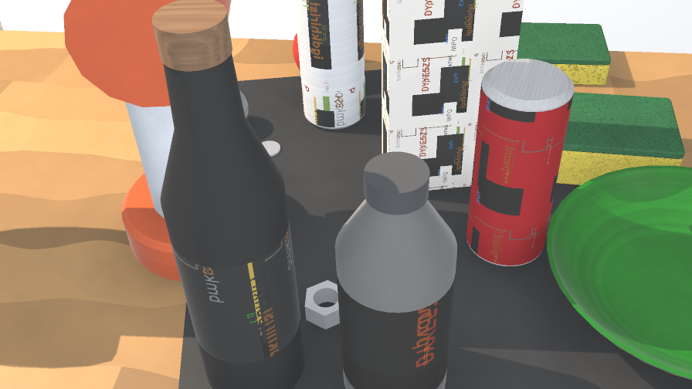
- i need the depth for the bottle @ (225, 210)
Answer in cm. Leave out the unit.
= 33
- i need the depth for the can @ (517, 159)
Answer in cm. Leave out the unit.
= 44
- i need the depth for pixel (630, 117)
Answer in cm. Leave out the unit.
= 56
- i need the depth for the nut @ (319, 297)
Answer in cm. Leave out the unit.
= 48
